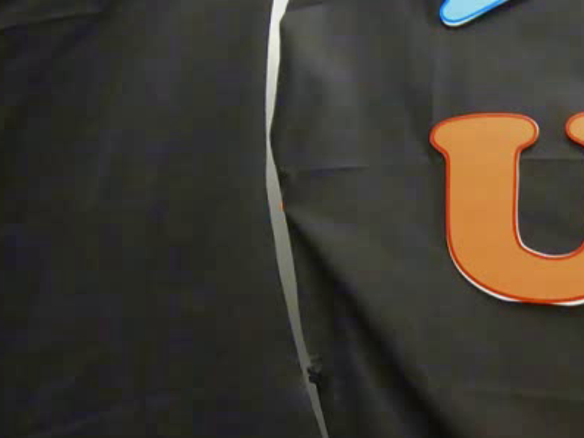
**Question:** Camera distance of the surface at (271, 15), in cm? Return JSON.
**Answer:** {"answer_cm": 81.4}

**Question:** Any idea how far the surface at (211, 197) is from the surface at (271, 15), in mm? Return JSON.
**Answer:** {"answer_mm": 389}

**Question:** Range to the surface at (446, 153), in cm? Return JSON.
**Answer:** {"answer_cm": 63.6}

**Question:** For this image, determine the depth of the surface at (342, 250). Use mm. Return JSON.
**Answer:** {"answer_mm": 747}

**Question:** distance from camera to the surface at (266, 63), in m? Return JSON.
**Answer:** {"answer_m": 0.810}

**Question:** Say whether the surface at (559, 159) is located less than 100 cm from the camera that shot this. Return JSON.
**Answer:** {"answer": true}

